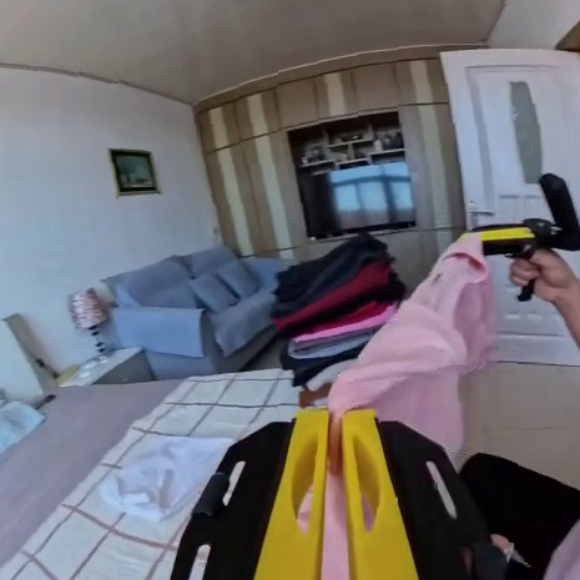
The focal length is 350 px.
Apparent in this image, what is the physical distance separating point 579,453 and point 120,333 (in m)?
3.670

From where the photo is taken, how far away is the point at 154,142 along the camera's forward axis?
14.257 feet

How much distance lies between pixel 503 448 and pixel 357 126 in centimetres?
467.7

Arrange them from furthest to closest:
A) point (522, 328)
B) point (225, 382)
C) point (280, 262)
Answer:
point (280, 262), point (522, 328), point (225, 382)

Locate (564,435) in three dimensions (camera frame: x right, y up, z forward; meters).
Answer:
(1.725, -0.771, 1.635)

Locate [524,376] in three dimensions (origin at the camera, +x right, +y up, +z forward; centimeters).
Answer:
(194.8, -58.5, 246.4)

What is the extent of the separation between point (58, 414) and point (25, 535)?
3.653 ft

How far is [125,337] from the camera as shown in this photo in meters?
3.043

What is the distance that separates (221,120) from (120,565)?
568.6 cm

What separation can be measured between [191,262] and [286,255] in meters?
1.642

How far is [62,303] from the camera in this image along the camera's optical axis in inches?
110.19

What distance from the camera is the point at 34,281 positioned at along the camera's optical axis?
258.1cm

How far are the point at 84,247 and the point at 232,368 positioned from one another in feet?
6.110

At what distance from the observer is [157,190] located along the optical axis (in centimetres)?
428.4

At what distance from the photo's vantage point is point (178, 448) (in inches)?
40.76

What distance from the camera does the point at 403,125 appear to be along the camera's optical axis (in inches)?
179.42

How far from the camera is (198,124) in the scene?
534.2 cm

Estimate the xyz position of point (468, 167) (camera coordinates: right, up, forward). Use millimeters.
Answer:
(1322, 1037, 2542)

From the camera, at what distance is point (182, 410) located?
1.375 meters

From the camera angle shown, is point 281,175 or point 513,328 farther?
point 281,175

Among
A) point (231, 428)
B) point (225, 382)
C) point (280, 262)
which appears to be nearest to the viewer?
point (231, 428)

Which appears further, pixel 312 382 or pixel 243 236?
pixel 243 236
